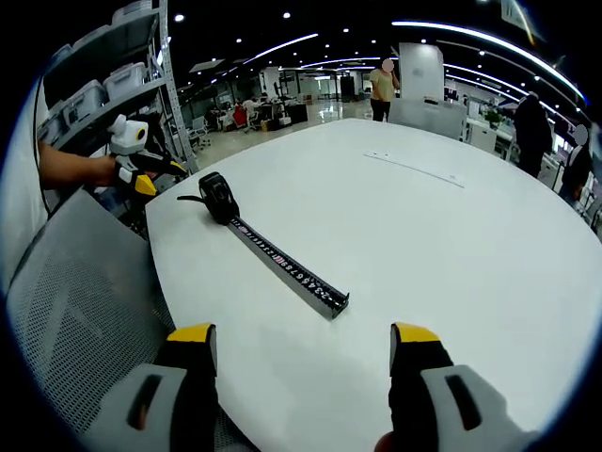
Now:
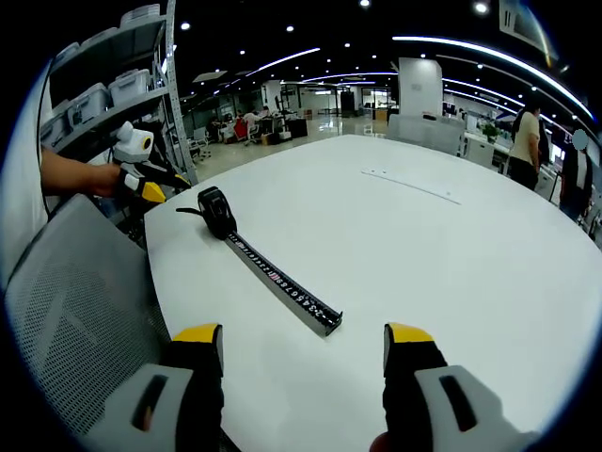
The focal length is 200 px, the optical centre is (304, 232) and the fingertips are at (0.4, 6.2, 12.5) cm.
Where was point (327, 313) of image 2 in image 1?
[333, 295]
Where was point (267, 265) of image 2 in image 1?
[271, 248]
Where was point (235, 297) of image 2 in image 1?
[239, 282]
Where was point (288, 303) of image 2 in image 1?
[293, 286]
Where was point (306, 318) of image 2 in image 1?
[312, 301]
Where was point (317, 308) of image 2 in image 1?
[323, 290]
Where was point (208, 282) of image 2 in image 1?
[211, 269]
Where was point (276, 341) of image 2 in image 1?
[281, 326]
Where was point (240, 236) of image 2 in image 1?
[243, 221]
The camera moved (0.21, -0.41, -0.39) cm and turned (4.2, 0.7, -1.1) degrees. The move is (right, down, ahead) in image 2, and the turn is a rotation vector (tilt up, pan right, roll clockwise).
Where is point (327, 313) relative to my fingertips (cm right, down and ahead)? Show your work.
Match in image 1: (333, 295)
Lens distortion: small
With the camera's turn undone = (333, 295) rotated by (-4.2, -0.7, 1.1) degrees = (330, 312)
Disparity in x = 330 - 327 = 3 px, too small to triangulate
Depth by eye ≈ 19.6 cm
Right of the camera ≈ 2.3 cm
Down from the camera ≈ 8.5 cm
From the fingertips = (right, down, depth) - fingertips = (2.3, 8.5, 19.6) - (0.4, 6.2, 12.5) = (1.9, 2.3, 7.1) cm
If I closed now, would that point be between the fingertips? no
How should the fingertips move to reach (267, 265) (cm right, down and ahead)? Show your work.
Match in image 1: (271, 248)
Lens distortion: small
With the camera's turn undone = (271, 248) rotated by (-4.2, -0.7, 1.1) degrees = (268, 262)
Disparity in y = 262 - 265 = -3 px, too small to triangulate
Depth by eye ≈ 27.1 cm
Right of the camera = (x - centre x) × depth / focal length = (267 - 304) × 27.1 / 200 = -5.0 cm
Down from the camera = (y - centre y) × depth / focal length = (265 - 232) × 27.1 / 200 = 4.5 cm
From the fingertips = (right, down, depth) - fingertips = (-5.0, 4.5, 27.1) - (0.4, 6.2, 12.5) = (-5.4, -1.7, 14.6) cm
If I closed now, would that point be between the fingertips? no
